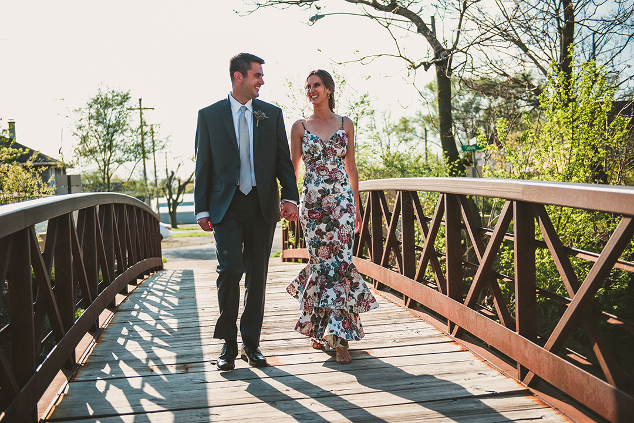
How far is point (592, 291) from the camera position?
6.79 feet

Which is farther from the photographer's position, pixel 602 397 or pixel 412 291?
pixel 412 291

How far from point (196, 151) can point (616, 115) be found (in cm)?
742

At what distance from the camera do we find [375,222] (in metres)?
5.24

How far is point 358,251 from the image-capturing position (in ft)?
19.5

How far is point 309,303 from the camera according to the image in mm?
3377

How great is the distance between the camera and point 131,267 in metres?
5.93

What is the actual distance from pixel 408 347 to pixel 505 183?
129 centimetres

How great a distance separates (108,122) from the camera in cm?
3038

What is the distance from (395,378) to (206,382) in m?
1.00

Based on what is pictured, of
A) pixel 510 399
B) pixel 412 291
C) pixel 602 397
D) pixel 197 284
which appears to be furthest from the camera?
pixel 197 284

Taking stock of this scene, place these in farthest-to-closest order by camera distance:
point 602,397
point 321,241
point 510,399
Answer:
point 321,241, point 510,399, point 602,397

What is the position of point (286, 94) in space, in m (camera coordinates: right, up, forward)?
(-0.78, 2.97, 13.58)

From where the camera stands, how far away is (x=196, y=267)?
13.1 metres

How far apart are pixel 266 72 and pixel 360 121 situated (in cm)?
990

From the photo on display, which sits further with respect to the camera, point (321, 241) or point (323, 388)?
point (321, 241)

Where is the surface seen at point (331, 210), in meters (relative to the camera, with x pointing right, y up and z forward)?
(0.10, 0.01, 3.43)

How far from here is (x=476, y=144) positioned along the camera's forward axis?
382 inches

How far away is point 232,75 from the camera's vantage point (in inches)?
125

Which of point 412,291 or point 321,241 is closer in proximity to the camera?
point 321,241

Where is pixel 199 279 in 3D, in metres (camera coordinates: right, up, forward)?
(-1.55, -0.90, 7.02)

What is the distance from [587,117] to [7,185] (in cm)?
1786

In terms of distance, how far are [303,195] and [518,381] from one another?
5.46 ft
